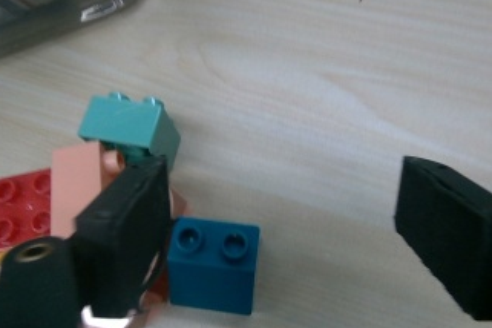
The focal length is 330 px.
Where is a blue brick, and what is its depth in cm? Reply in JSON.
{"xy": [215, 246], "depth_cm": 11.7}
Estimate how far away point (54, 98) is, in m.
0.177
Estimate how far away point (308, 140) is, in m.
0.163
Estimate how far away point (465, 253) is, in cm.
7.0
